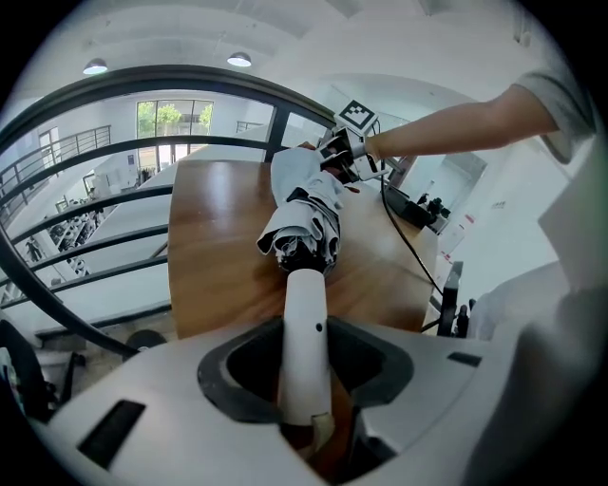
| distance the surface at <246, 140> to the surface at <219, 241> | 51 cm |
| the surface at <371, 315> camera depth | 15 cm |
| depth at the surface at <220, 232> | 16 cm |
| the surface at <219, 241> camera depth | 15 cm |
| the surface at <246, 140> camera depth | 45 cm |
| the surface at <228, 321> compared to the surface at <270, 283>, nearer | the surface at <228, 321> |
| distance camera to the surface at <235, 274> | 13 cm |
